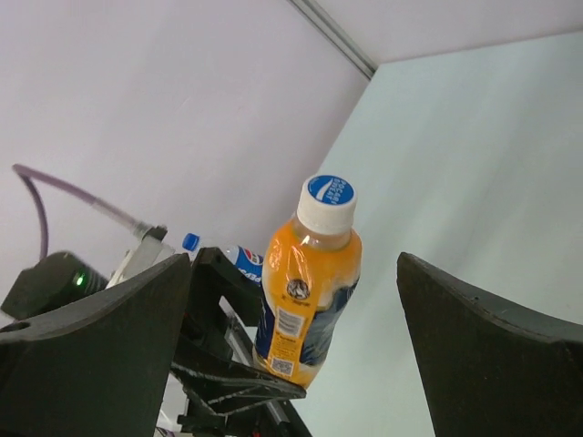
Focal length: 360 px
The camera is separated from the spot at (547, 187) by 43.3 cm.
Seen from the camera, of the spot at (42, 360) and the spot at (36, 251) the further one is the spot at (36, 251).
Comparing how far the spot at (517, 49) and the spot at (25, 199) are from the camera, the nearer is the spot at (517, 49).
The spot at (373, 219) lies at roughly 64.3 cm from the camera.
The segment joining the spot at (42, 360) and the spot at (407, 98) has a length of 76.2 cm.
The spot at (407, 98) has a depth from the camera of 72.0 cm.
